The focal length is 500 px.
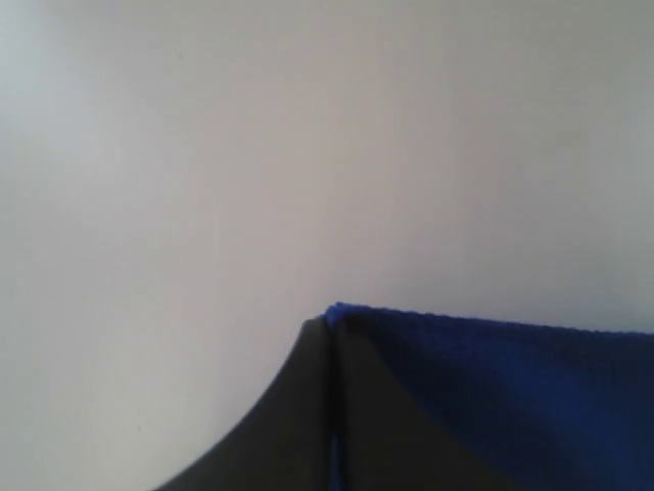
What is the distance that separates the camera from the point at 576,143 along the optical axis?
0.711ft

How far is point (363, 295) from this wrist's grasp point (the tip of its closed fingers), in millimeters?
76

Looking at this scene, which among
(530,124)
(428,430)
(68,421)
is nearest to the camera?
(428,430)

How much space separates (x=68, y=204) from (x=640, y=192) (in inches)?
9.24

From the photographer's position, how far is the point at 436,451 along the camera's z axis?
0.07m

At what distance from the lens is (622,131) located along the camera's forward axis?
8.61 inches

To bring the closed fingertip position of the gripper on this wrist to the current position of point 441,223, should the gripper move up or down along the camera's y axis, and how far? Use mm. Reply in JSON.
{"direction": "up", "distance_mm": 32}

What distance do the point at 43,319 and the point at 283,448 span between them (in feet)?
0.52

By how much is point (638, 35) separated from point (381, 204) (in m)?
0.15

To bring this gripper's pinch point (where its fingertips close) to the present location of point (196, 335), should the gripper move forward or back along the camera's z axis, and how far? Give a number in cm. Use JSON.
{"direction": "forward", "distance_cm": 6.9}

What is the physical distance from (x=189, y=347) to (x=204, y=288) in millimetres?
22

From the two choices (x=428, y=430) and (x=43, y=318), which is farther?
(x=43, y=318)

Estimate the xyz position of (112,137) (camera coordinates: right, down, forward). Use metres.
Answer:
(-0.091, -0.037, 0.217)

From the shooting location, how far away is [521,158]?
8.44 inches

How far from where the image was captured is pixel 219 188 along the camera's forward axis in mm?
210

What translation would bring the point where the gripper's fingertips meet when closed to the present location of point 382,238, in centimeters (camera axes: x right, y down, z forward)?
(2.1, -2.5, 8.3)

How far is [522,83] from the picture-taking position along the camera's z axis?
0.23 metres

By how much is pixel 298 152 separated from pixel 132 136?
0.236ft

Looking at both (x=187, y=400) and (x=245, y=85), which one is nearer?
(x=187, y=400)

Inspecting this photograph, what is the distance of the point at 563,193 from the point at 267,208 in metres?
0.12

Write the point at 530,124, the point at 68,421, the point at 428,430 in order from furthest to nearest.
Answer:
the point at 530,124, the point at 68,421, the point at 428,430

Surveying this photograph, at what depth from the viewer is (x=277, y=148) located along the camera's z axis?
0.22 m

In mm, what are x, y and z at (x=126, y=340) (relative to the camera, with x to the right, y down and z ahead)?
(-74, 44, 188)

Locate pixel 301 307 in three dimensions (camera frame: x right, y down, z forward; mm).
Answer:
(-9, 32, 193)

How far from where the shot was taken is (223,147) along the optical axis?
0.22 meters

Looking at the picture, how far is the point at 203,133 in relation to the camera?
0.716 ft
